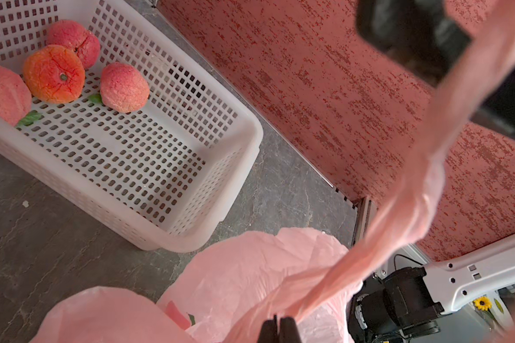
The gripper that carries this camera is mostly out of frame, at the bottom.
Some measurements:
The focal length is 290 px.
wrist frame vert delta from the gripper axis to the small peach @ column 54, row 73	2.4 centimetres up
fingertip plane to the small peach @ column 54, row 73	30.0 centimetres
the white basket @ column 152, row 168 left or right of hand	Left
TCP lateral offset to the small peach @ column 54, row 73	27.0 centimetres to the left
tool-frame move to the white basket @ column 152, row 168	18.4 centimetres to the left / 10.7 centimetres down / 31.9 centimetres forward
